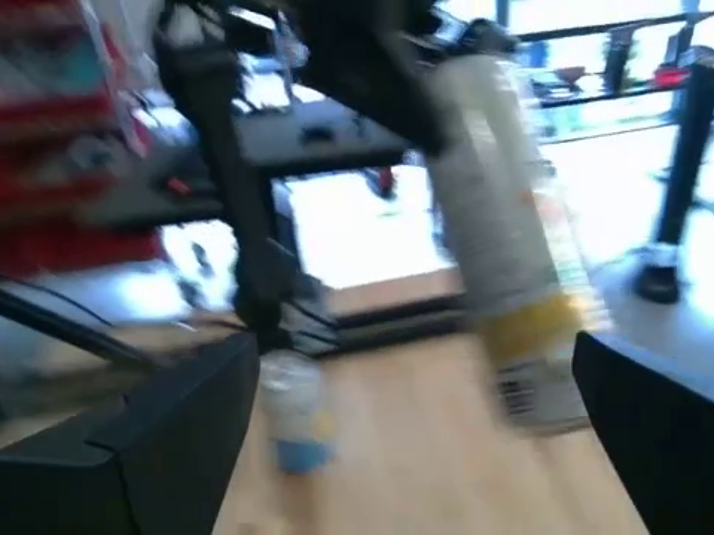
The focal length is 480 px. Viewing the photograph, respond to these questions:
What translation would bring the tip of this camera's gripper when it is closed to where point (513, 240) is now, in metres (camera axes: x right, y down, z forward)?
(0.047, -0.030, 0.080)

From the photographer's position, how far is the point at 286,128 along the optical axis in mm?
1227

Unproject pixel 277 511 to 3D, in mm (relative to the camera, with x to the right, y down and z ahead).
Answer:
(-79, 243, 481)

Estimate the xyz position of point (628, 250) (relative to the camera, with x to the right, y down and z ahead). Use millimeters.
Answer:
(1409, -89, 2436)

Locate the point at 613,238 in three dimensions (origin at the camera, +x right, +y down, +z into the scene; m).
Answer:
(1.397, -0.158, 2.560)

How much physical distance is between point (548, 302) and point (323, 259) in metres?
2.53

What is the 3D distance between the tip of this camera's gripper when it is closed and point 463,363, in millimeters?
552

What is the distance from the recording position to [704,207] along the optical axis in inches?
107.64

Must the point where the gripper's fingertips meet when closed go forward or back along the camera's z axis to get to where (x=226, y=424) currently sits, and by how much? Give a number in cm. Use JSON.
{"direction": "back", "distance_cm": 2.0}

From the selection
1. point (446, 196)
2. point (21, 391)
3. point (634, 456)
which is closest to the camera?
point (634, 456)

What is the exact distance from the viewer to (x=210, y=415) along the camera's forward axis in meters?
0.08

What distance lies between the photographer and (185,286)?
2439 millimetres

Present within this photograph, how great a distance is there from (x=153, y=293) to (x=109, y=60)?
3.394ft

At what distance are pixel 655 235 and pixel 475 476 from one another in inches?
77.56

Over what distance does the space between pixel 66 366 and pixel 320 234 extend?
2.29m

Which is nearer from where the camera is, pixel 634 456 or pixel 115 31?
pixel 634 456

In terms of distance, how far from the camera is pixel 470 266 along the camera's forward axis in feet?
0.65

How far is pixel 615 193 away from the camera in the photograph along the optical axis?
300.1cm

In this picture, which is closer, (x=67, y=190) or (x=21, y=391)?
(x=21, y=391)

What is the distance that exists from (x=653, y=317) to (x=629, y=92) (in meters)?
1.09

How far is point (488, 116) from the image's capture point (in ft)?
0.65

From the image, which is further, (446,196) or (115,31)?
(115,31)

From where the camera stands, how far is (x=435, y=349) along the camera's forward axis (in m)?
0.66

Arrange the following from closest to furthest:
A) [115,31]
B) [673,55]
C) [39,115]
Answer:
[39,115] → [115,31] → [673,55]

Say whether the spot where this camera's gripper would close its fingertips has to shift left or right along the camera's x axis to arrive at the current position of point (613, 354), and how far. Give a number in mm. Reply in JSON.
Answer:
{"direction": "right", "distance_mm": 34}

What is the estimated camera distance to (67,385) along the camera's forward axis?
67.0 centimetres

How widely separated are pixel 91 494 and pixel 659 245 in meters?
2.40
